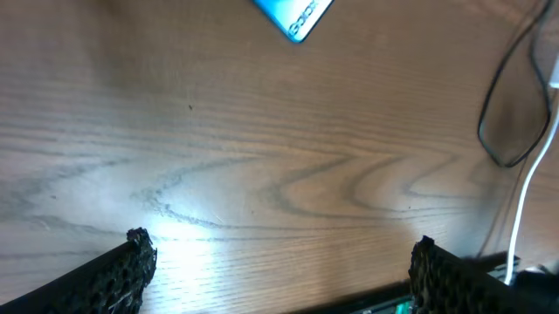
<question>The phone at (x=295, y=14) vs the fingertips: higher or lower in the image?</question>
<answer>higher</answer>
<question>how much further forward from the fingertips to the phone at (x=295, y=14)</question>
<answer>19.2 cm</answer>
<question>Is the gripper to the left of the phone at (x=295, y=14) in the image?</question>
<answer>yep</answer>
